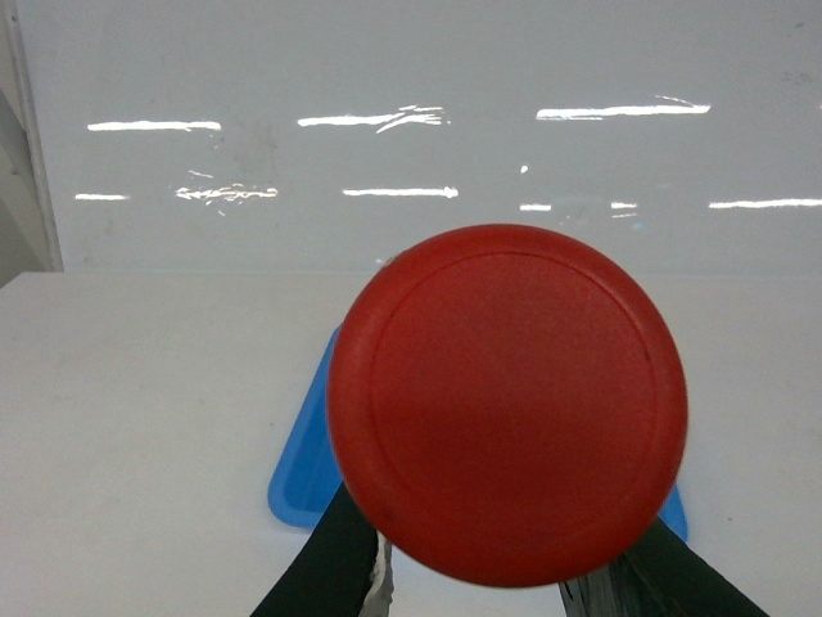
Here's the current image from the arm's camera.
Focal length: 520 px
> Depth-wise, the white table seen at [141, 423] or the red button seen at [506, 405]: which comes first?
the red button
